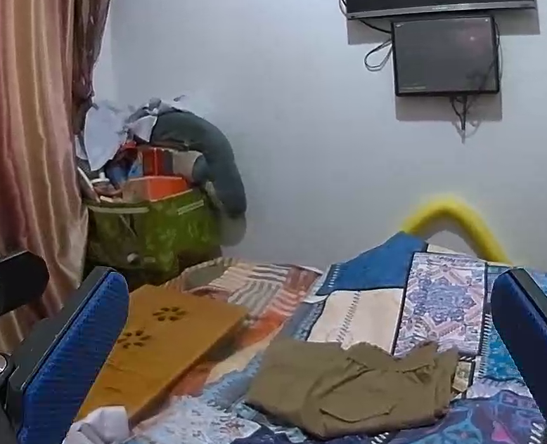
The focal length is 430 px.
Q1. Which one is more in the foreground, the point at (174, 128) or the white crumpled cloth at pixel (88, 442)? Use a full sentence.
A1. Comparing the point at (174, 128) with the white crumpled cloth at pixel (88, 442), the nearer to the camera is the white crumpled cloth at pixel (88, 442).

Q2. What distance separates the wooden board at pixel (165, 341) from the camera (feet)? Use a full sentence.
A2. The camera sees the wooden board at pixel (165, 341) at a depth of 3.0ft.

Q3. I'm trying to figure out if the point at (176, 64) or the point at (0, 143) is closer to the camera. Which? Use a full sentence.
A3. In the depth comparison of the point at (176, 64) and the point at (0, 143), the closer one is the point at (0, 143).

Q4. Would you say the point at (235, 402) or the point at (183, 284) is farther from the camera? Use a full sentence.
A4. In this photo, of the point at (235, 402) and the point at (183, 284), the more distant one is the point at (183, 284).

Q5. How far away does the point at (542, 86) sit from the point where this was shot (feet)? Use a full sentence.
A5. The estimated depth of the point at (542, 86) from the camera is 4.4ft.

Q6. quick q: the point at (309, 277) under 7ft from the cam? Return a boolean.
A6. True

